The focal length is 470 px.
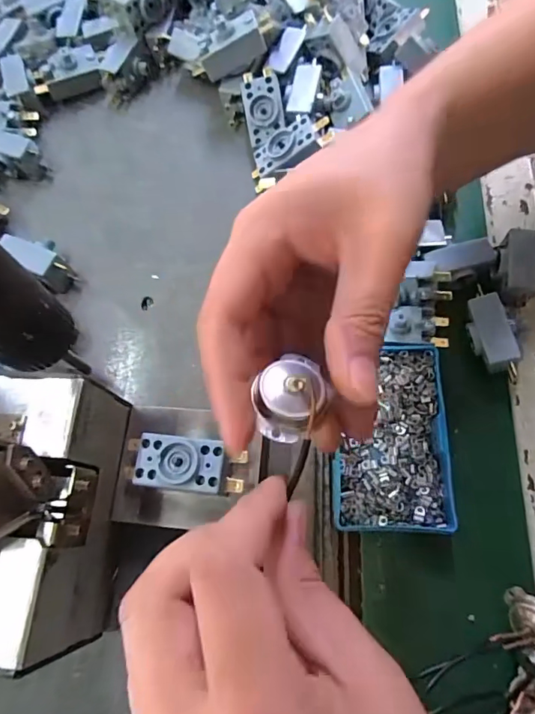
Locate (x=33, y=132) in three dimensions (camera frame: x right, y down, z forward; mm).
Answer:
(-193, -185, 385)

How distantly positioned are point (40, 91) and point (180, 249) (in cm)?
19.3

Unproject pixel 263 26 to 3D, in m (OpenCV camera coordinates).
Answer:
(-0.003, -0.236, 0.335)

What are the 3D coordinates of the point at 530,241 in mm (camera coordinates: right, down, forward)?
(179, -79, 318)

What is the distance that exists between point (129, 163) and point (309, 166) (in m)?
0.248

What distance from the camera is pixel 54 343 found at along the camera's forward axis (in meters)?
0.198

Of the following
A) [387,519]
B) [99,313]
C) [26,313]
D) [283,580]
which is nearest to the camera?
[283,580]

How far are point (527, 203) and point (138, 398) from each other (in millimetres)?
323

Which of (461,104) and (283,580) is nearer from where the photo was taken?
(283,580)

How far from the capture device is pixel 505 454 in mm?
311

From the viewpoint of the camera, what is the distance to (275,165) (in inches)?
12.87

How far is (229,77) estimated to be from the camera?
1.160 feet

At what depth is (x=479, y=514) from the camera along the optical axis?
30.4 cm

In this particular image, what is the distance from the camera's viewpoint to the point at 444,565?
0.292 m

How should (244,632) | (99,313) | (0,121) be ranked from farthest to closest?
(0,121) → (99,313) → (244,632)

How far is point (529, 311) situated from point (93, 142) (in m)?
0.364

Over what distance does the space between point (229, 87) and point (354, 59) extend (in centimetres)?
10.0

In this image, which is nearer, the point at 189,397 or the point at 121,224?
the point at 189,397

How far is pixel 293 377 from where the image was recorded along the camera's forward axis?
0.166m

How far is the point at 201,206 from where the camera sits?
351 millimetres

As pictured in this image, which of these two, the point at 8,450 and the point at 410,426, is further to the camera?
the point at 410,426

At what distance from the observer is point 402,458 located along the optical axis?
0.992ft

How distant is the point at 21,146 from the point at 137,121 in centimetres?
9.3
